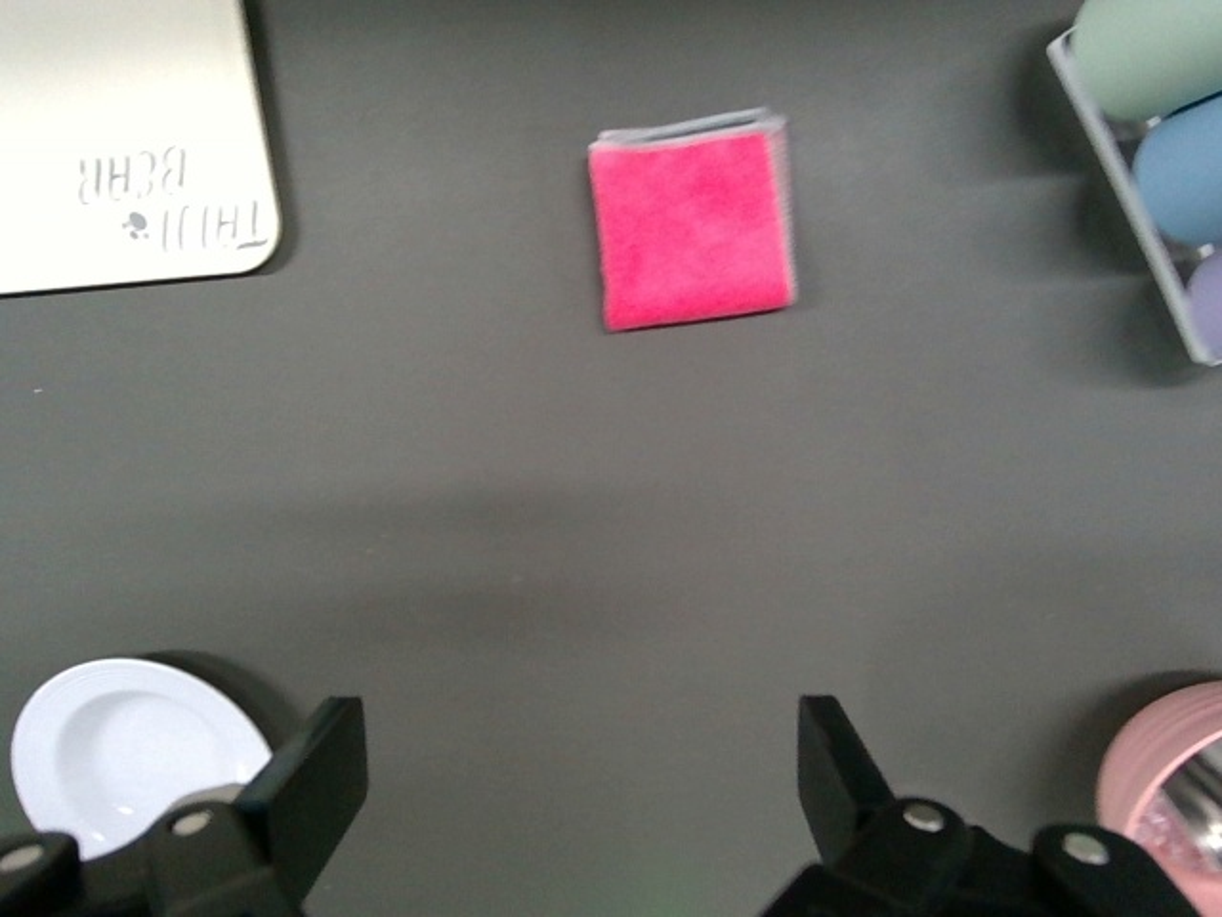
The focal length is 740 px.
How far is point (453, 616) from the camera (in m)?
0.560
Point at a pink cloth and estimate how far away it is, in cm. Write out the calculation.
Pixel: (690, 195)
Opposite edges: (685, 125), (703, 319)
Apparent span = sqrt((703 - 685)^2 + (319 - 125)^2) = 195 px
Actual span: about 12.0 cm
Distance = focal length * actual span / apparent span = 740 * 12.0 / 195 = 45.5 cm
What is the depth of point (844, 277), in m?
0.479
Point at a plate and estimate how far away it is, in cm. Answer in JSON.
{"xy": [121, 736], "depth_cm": 60.3}
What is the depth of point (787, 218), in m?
0.468
